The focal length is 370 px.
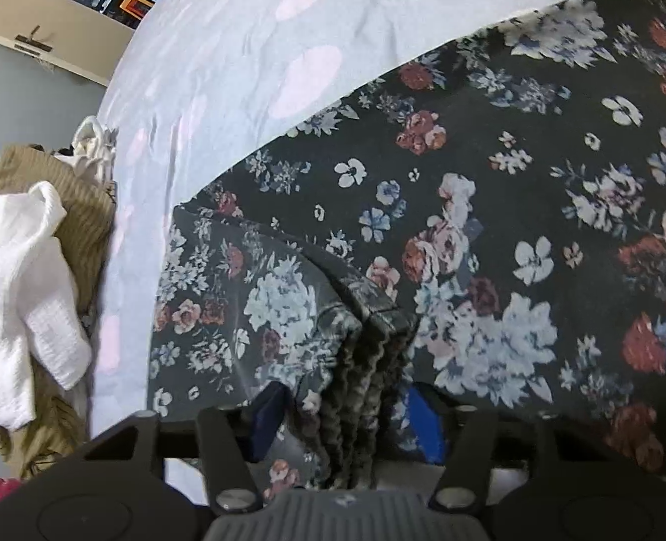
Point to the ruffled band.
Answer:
[358,390]

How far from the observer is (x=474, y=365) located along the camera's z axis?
144 millimetres

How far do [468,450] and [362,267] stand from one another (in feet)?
0.419

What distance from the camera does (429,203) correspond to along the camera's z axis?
0.172m

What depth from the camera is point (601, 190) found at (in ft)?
0.407

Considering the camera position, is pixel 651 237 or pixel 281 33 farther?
pixel 281 33

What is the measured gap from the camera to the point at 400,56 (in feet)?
0.683

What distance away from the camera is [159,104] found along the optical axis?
476 millimetres

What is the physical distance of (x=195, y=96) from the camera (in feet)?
1.279

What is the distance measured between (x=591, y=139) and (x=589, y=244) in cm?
4.9

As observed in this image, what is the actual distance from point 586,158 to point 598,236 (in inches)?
1.41

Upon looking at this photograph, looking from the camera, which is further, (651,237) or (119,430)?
(651,237)

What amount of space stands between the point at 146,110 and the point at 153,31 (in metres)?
0.496

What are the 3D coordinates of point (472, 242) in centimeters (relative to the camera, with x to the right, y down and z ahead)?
(6.0, -1.3, 15.5)

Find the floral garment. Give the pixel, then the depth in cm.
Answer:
(528, 215), 14.2 cm

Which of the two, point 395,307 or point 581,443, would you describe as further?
point 395,307

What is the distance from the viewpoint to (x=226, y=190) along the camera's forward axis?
0.257m

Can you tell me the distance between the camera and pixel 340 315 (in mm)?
133

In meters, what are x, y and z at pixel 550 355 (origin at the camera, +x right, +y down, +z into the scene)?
(0.085, 0.032, 0.126)
